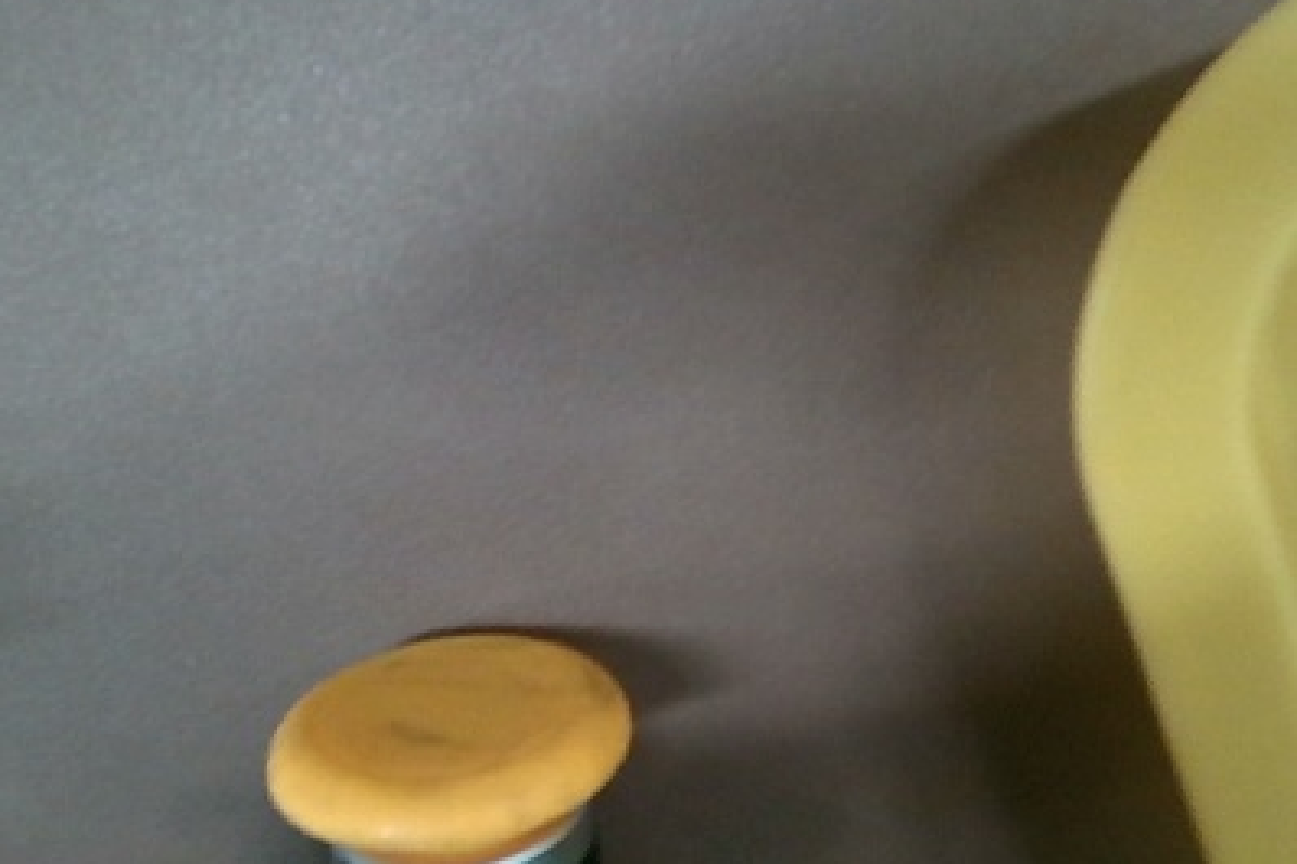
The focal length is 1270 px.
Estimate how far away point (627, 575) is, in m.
0.15
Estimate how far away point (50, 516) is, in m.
0.16
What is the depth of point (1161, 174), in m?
0.10
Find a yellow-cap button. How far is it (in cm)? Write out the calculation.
Position in the image: (444, 751)
Opposite edges: (271, 797), (628, 707)
Apparent span = sqrt((628 - 271)^2 + (797 - 707)^2) = 368 px
True span: about 3.7 cm
Distance from the camera = focal length * true span / apparent span = 1270 * 3.7 / 368 = 12.8 cm
